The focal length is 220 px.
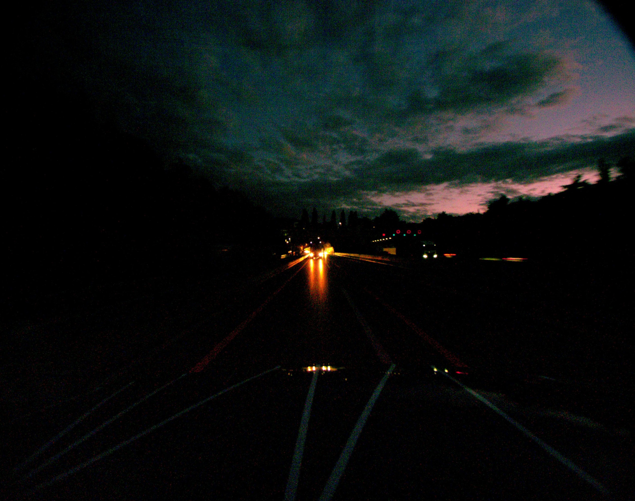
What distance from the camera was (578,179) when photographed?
42278mm

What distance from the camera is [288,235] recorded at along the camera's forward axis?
250 feet

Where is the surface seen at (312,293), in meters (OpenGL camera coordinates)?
(-0.24, -1.58, -8.74)

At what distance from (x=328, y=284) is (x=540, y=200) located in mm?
65277

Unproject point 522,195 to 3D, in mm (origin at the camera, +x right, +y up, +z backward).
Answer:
(46923, 13265, -51428)

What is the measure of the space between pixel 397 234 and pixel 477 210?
77.1ft

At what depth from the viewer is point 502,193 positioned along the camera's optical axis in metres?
56.8

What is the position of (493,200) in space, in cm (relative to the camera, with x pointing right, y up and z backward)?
(4581, 1367, -5837)

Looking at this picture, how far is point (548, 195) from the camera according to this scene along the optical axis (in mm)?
48604

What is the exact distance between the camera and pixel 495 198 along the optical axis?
57260 mm

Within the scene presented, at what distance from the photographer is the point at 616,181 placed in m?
32.8

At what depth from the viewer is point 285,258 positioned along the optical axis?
4371 cm

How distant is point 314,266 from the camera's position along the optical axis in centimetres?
2307

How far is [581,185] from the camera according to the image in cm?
4012

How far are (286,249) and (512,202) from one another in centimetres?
5736
